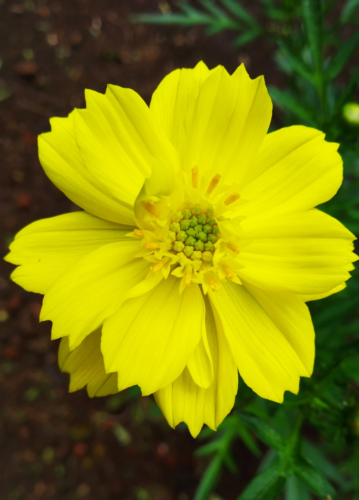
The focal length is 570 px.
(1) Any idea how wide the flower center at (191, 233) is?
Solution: 0.018 meters
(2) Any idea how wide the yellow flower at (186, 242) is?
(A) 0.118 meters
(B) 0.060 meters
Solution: B
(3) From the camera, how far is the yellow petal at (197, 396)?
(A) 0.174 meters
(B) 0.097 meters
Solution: B
